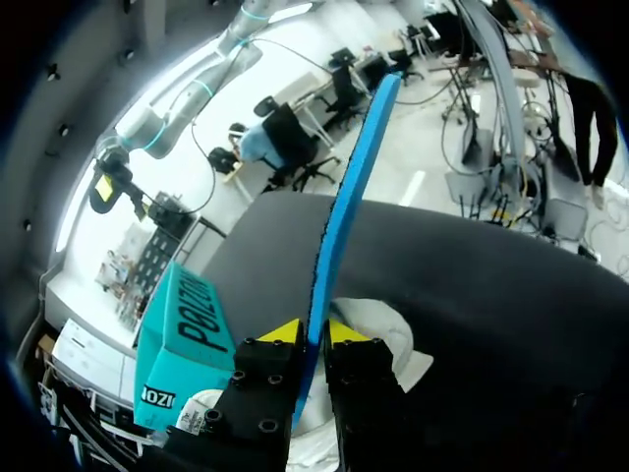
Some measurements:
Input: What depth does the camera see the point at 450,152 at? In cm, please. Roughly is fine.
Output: 129 centimetres
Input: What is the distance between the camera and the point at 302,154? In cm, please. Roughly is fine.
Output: 195 centimetres
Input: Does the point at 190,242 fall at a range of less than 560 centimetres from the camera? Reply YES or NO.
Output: YES
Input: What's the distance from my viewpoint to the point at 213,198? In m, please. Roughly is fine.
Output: 2.67 metres
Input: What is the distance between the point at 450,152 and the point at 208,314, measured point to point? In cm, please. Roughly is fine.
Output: 181 centimetres
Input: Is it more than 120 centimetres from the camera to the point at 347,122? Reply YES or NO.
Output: YES
